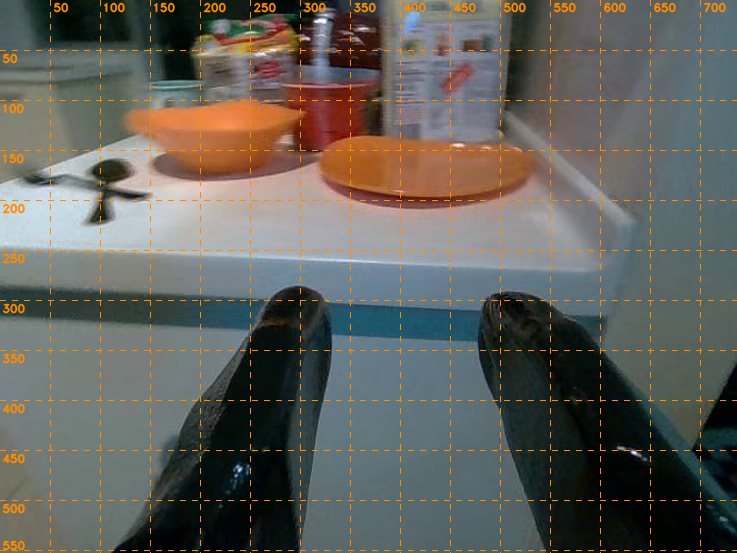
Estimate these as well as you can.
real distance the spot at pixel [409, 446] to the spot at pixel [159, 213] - 28.4 cm
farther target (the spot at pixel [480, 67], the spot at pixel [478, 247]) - the spot at pixel [480, 67]
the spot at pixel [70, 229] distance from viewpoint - 36.0 cm
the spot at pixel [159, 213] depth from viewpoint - 39.1 cm
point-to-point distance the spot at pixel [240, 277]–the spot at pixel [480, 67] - 38.8 cm
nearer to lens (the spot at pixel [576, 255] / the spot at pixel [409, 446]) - the spot at pixel [576, 255]
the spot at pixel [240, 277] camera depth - 32.0 cm
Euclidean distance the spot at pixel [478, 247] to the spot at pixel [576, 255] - 6.4 cm
